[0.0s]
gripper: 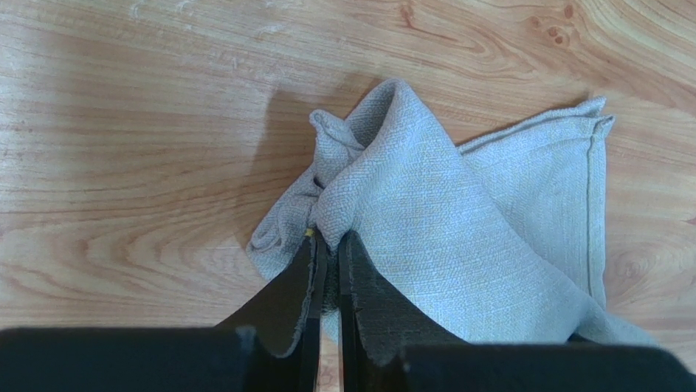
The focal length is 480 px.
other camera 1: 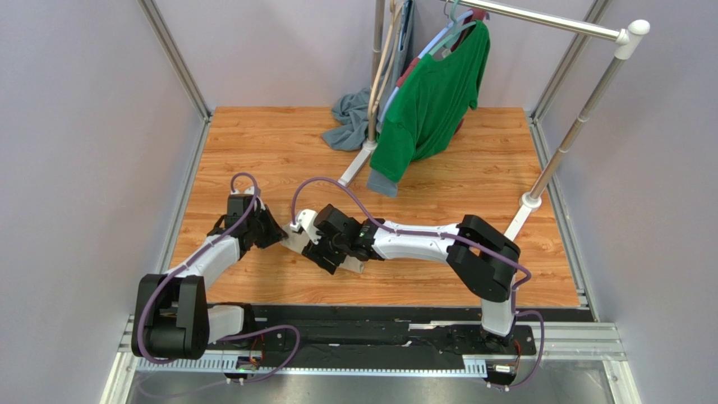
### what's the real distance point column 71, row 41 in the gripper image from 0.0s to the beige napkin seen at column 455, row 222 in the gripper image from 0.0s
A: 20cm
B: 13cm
B

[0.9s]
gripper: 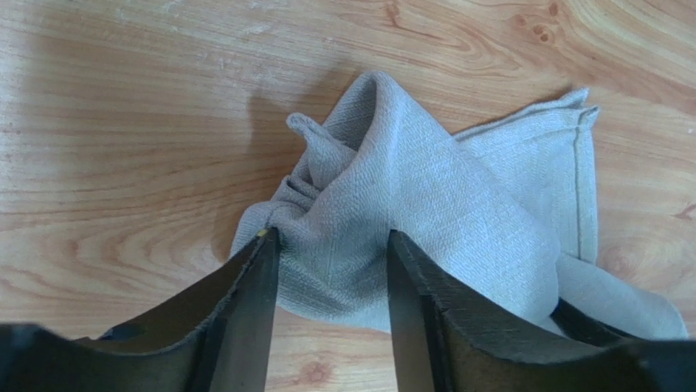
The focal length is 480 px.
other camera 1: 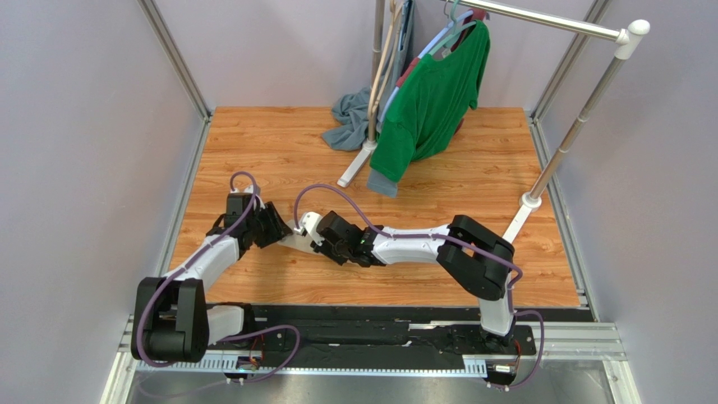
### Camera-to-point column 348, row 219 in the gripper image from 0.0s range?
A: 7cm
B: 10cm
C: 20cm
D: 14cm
D

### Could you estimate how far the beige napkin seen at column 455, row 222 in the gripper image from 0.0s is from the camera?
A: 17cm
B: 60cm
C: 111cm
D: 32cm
A

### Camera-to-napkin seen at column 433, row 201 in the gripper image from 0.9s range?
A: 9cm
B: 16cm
B

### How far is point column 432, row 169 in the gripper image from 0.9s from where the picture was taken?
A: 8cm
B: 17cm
B

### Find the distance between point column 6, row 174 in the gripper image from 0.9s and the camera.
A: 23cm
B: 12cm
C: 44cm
B

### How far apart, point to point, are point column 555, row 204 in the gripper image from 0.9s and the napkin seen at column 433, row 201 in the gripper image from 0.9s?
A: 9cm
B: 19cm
A

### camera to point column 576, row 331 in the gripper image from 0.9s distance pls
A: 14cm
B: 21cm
B

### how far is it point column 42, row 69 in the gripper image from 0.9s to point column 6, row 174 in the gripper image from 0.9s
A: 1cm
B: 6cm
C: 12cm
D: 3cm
D

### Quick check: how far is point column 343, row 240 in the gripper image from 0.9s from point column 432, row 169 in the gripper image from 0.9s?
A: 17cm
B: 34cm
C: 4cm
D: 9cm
C

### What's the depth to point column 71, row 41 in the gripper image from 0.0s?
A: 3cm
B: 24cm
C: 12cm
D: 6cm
C

